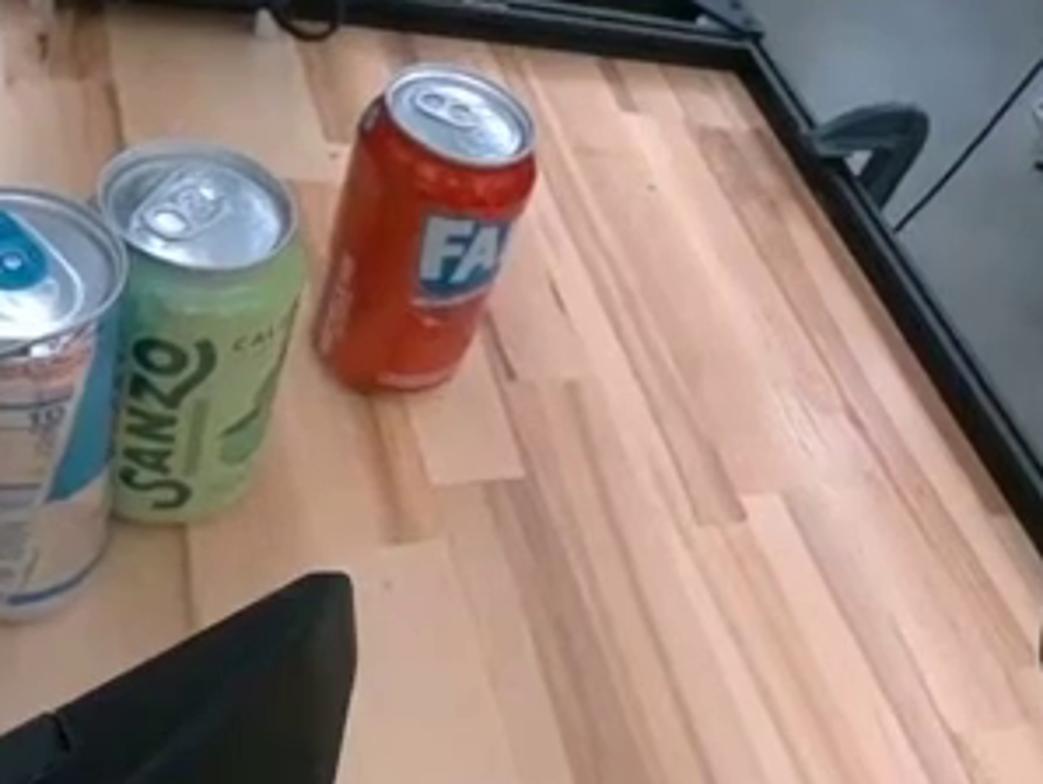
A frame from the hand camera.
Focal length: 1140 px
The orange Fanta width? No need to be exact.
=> 6 cm.
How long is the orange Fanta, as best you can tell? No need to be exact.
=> 13 cm.
